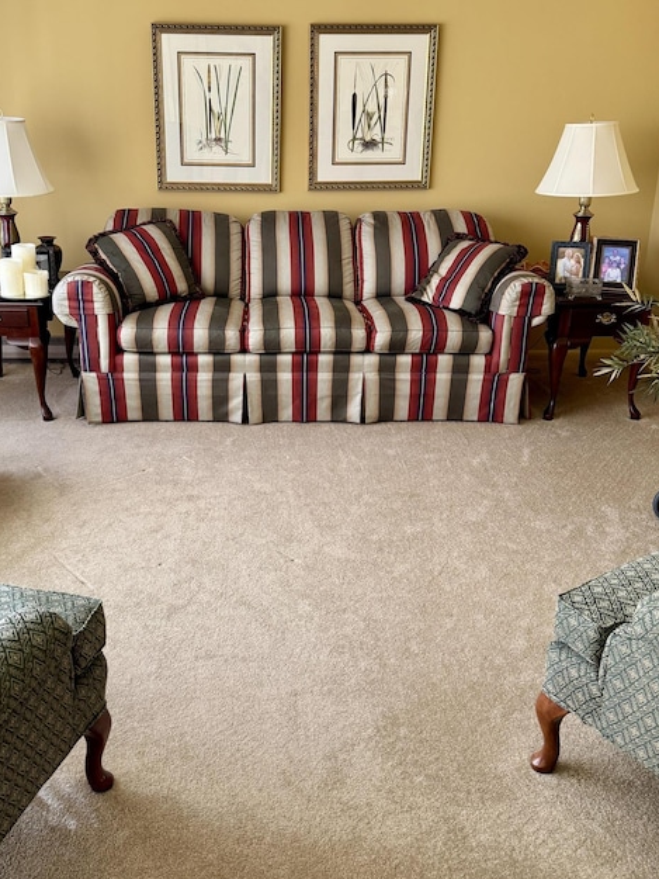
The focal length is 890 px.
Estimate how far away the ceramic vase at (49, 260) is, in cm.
434.8
